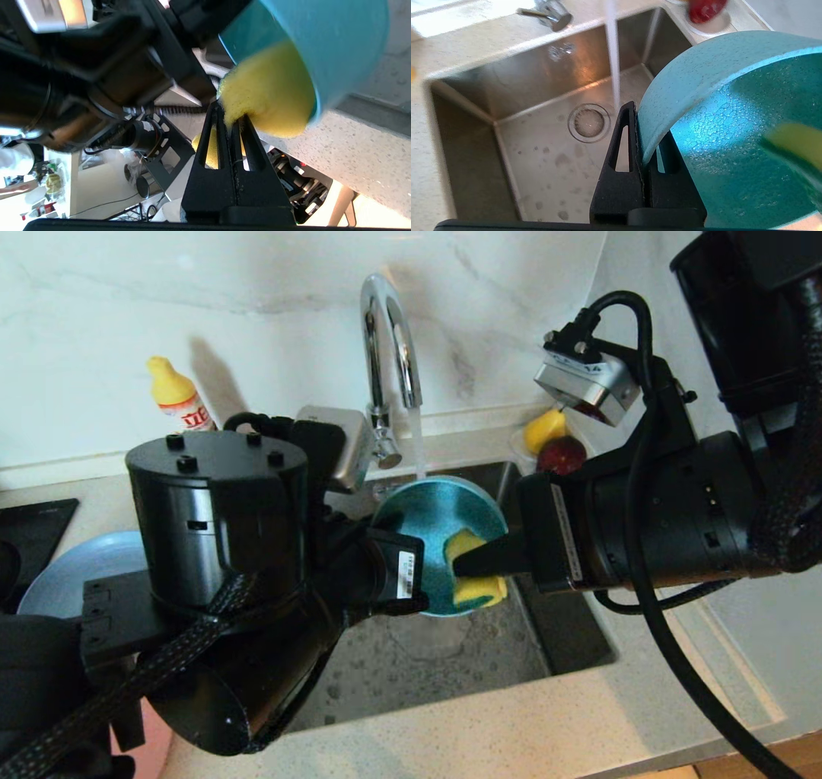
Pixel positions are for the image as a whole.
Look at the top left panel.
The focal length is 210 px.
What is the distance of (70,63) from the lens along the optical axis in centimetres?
13.1

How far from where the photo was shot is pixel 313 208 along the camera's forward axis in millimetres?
981

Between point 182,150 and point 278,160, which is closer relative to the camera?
point 182,150

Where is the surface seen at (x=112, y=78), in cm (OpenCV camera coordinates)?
(-6.7, -2.6, 14.6)

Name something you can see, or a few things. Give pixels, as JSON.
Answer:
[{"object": "sponge", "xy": [266, 93]}, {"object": "bowl", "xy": [337, 42]}]

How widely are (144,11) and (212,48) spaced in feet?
1.193

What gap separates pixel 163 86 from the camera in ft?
0.523

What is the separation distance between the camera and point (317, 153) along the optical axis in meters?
0.335

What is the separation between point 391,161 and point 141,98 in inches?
12.91

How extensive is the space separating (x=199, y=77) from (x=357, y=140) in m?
0.282

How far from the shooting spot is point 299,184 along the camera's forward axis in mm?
998

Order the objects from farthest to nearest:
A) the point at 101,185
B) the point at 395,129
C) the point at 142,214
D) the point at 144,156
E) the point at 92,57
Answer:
the point at 142,214 > the point at 101,185 > the point at 144,156 > the point at 395,129 > the point at 92,57

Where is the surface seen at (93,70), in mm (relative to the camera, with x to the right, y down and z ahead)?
(-76, -30, 139)

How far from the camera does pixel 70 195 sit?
1.302m

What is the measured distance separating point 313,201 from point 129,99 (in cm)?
113.5

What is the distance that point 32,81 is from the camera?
0.432 ft

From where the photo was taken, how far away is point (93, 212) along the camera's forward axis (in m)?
1.480

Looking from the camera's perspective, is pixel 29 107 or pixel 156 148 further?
pixel 156 148
